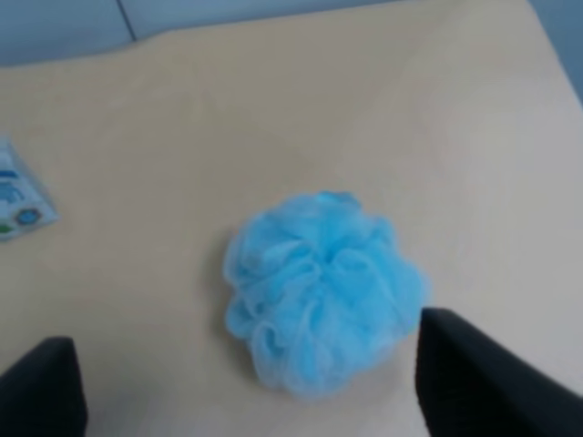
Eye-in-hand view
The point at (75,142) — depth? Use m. 0.532 m.
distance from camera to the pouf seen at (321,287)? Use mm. 347 mm.
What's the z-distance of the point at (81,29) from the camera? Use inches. 23.6 in.
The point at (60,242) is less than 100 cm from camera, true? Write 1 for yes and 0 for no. 1
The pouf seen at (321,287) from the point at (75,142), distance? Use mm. 314 mm.
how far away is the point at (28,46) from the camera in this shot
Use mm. 612 mm.
